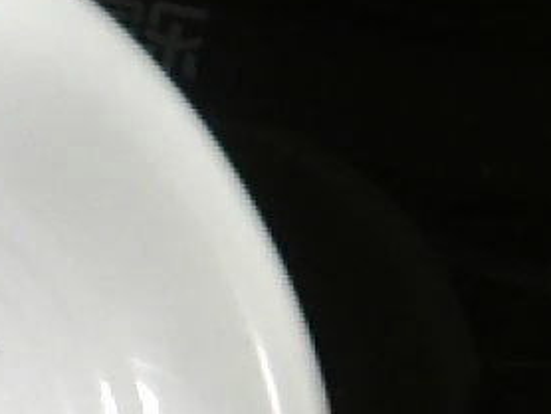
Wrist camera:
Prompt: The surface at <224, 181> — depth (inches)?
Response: 5.3 inches from the camera.

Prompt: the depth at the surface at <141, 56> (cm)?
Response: 14.1 centimetres, roughly.

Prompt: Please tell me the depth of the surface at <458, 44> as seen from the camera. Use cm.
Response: 19.3 centimetres.

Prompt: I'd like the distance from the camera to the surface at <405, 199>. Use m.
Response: I'd say 0.193 metres.

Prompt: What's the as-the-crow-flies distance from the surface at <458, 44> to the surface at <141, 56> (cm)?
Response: It's about 7.6 centimetres.

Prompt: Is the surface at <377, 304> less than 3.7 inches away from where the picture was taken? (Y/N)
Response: N

